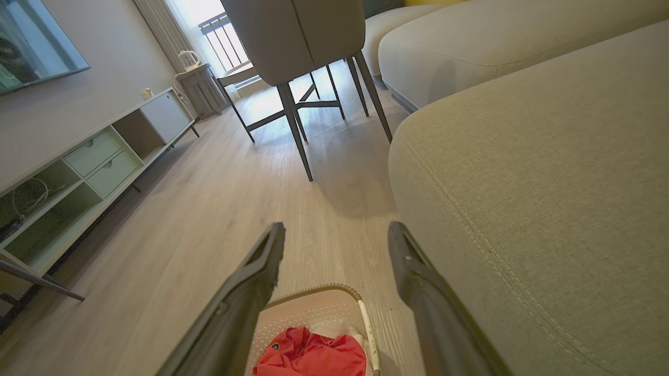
quick check: the low cabinet @ (x=88, y=162) or the basket @ (x=313, y=307) closer to cam? Answer in a sentence.

For the low cabinet @ (x=88, y=162) versus the basket @ (x=313, y=307), closer to the camera is the basket.

What's the distance from my viewpoint to the point at (x=391, y=79)? Answer in a sentence.

From the lens, the point at (x=391, y=79) is about 56.7 inches away.

Can you tell how far the point at (x=526, y=118) is from the camera? Answer in a sentence.

Looking through the camera, the point at (x=526, y=118) is about 13.3 inches away.

I want to know how far the low cabinet @ (x=88, y=162) is from the basket @ (x=313, y=307). Answer in a sentence.

The straight-line distance between the low cabinet @ (x=88, y=162) and the basket @ (x=313, y=307) is 68.6 inches.

Tell me how far into the scene the point at (x=139, y=219) sits, measured from the camera. Answer in a sentence.

Looking through the camera, the point at (x=139, y=219) is about 61.7 inches away.

How far off is the point at (x=439, y=297) from whoever took this picture? Answer in a sentence.

From the lens, the point at (x=439, y=297) is about 2.7 inches away.

Can you tell me whether the point at (x=457, y=185) or the point at (x=100, y=62) is closer to the camera? Answer in a sentence.

Weighing the point at (x=457, y=185) against the point at (x=100, y=62) for camera distance, the nearer is the point at (x=457, y=185).

